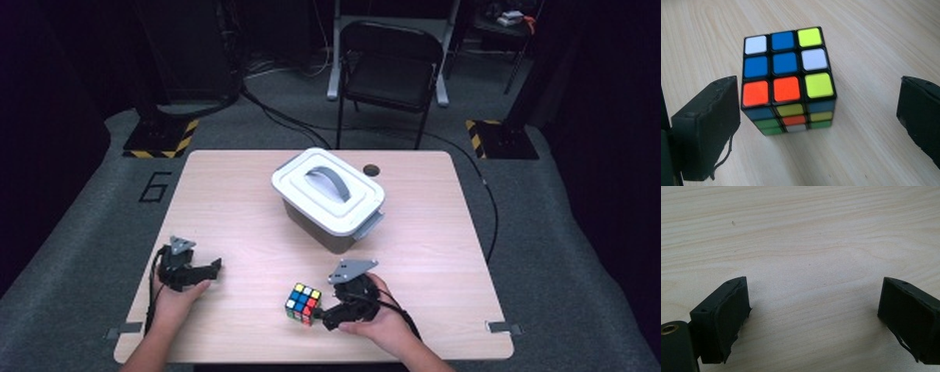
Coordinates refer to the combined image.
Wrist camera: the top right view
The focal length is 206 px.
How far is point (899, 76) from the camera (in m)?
0.182
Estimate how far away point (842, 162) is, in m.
0.150
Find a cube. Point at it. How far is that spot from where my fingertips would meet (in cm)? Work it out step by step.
Where the fingertips would meet: at (815, 84), depth ~ 11.2 cm
Cube: at (788, 80), depth ~ 12.6 cm
Forward = object depth - fingertip depth = 12.6 - 11.2 = 1.4 cm
Right of the fingertips ~ -1.6 cm
Down from the fingertips ~ -0.2 cm
Total distance = sqrt(forward**2 + right**2 + down**2) = sqrt(1.4**2 + (-1.6)**2 + (-0.2)**2) = 2.1 cm
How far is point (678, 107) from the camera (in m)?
0.186
